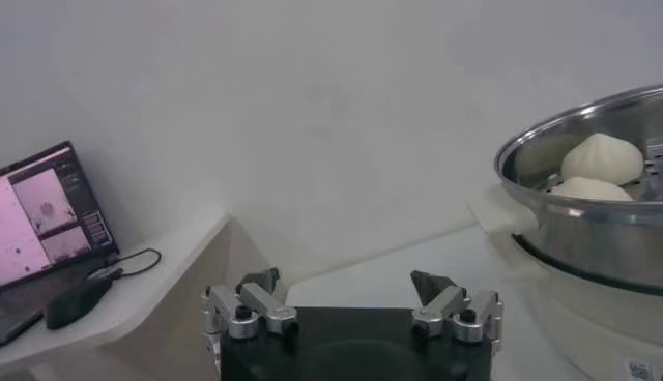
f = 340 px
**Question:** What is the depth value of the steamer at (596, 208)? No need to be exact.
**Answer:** That's 243mm.

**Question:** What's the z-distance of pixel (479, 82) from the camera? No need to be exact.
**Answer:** Pixel (479, 82) sits about 612mm away.

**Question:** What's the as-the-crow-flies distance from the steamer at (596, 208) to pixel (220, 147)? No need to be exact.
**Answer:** 616mm

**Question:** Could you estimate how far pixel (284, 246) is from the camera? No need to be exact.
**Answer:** Maybe 739mm.

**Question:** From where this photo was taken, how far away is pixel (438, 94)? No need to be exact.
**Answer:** It's 624mm away.

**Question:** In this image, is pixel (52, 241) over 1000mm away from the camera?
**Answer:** No

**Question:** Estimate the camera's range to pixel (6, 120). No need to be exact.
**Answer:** I'd say 699mm.

